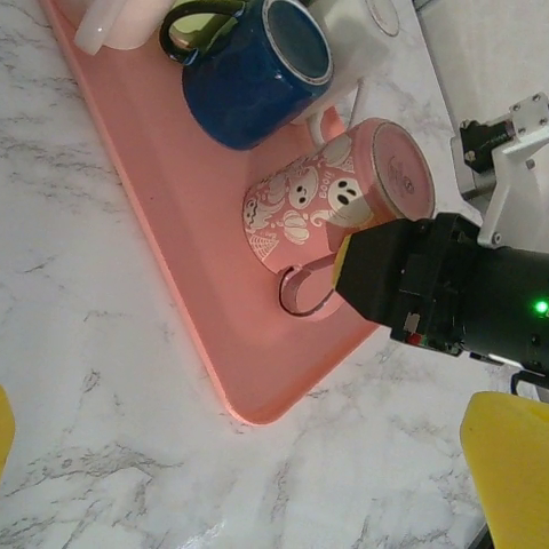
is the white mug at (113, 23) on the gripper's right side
No
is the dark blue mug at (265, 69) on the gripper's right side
Yes
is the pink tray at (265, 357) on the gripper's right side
Yes
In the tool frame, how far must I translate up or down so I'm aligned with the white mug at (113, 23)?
In the tool frame, the vertical correction needed to align with the white mug at (113, 23) is 2.8 in up.
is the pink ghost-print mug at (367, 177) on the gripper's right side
Yes
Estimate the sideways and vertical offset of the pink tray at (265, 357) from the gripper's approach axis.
The alignment correction needed for the pink tray at (265, 357) in the gripper's own frame is 0.8 in to the right and 5.8 in down.
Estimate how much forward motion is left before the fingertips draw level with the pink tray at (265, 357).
Counting only the direction the gripper points, the pink tray at (265, 357) is ahead of the jaw tips by 7.6 in.
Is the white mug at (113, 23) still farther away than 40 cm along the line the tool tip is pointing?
No
